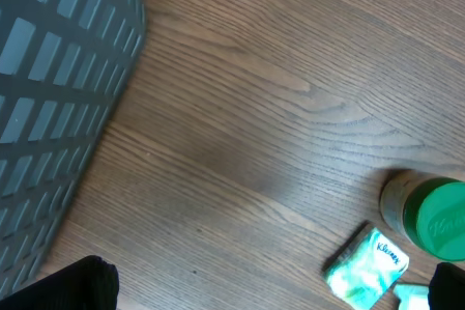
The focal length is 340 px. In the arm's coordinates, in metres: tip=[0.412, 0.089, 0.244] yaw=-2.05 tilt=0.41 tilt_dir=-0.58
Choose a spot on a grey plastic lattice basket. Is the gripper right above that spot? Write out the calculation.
Grey plastic lattice basket: pixel (41, 29)
Spot straight below the gripper: (257, 179)
Gap right in the image: about -0.107 m
Gap up in the image: about 0.092 m
Image right, in the arm's axes = (cos(yaw), sin(yaw)) = (cos(-2.05), sin(-2.05)) = (-0.461, -0.887)
Image up, in the arm's axes = (-sin(yaw), cos(yaw)) = (0.887, -0.461)
Move = gap right * image right + gap up * image up = -0.107 * (-0.461, -0.887) + 0.092 * (0.887, -0.461) = (0.131, 0.052) m
Goal = tip + move = (0.412, 0.089) + (0.131, 0.052) = (0.543, 0.141) m
Length of the move = sqrt(0.131^2 + 0.052^2) = 0.141 m
Lined up (within 0.02 m)? 0.141 >= 0.02, so no
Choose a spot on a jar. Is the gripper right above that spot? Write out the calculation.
Jar: pixel (437, 209)
Spot straight below the gripper: (257, 179)
Gap right in the image: about 0.142 m
Gap up in the image: about -0.014 m
Image right, in the arm's axes = (cos(yaw), sin(yaw)) = (cos(-2.05), sin(-2.05)) = (-0.461, -0.887)
Image up, in the arm's axes = (-sin(yaw), cos(yaw)) = (0.887, -0.461)
Move = gap right * image right + gap up * image up = 0.142 * (-0.461, -0.887) + (-0.014) * (0.887, -0.461) = (-0.078, -0.119) m
Goal = tip + move = (0.412, 0.089) + (-0.078, -0.119) = (0.334, -0.030) m
Length of the move = sqrt((-0.078)^2 + (-0.119)^2) = 0.142 m
Lined up (within 0.02 m)? 0.142 >= 0.02, so no
